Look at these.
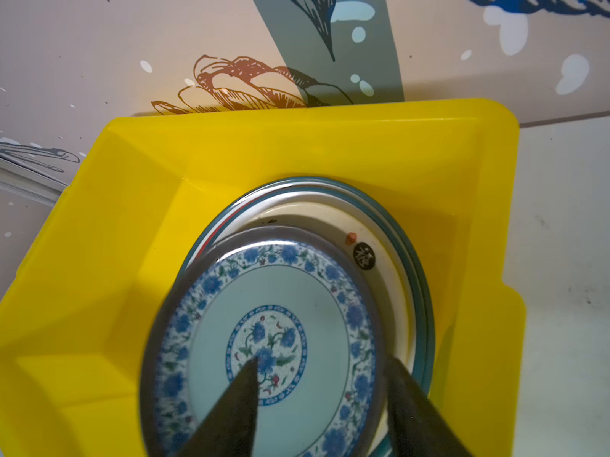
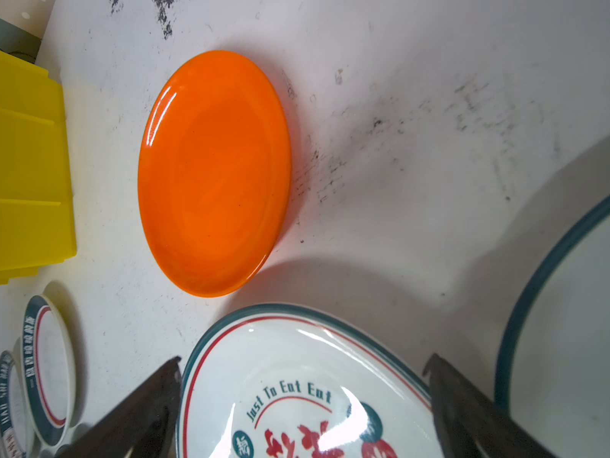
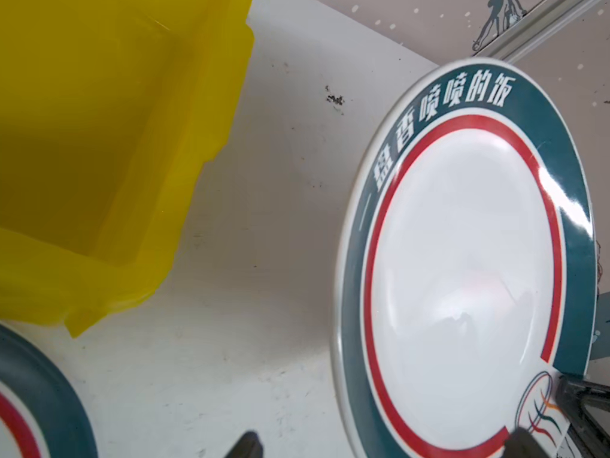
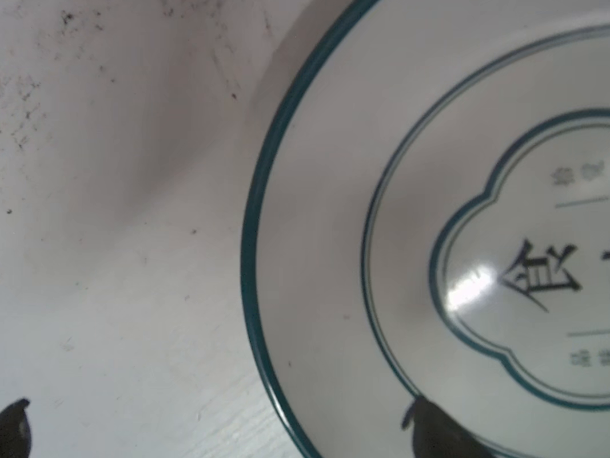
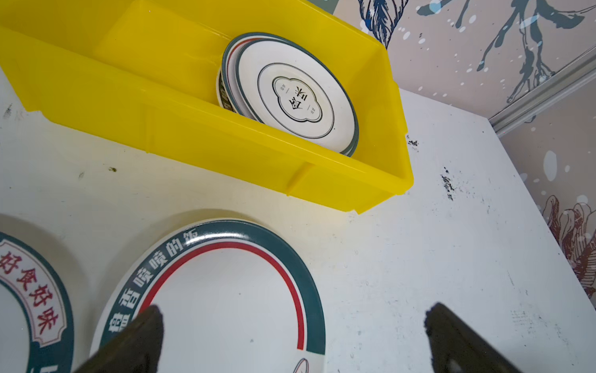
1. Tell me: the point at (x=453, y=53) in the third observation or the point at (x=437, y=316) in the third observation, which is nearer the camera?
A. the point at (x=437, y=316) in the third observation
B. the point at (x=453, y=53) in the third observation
A.
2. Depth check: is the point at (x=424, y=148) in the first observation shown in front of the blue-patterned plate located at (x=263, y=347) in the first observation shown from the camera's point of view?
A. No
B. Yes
B.
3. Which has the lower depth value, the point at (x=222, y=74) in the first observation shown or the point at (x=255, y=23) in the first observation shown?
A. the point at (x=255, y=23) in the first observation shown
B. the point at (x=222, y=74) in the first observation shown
A.
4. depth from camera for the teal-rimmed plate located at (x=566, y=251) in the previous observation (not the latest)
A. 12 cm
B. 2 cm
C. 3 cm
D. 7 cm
A.
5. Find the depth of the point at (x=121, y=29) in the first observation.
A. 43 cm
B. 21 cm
B.
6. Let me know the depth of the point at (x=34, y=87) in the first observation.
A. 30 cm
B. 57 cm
A.
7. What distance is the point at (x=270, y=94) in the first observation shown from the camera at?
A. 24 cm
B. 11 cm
A.
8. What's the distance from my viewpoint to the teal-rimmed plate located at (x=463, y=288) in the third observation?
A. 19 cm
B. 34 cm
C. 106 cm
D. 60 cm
A.
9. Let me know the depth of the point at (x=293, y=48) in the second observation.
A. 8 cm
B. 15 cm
B.
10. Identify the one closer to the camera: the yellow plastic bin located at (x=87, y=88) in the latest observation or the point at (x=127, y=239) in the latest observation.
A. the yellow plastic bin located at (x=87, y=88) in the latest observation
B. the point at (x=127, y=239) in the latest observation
A.
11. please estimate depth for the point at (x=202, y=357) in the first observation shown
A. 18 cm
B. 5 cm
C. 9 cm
A.
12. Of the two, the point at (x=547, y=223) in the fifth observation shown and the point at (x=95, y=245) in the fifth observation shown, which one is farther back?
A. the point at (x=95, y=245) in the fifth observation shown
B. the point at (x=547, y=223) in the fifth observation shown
B.
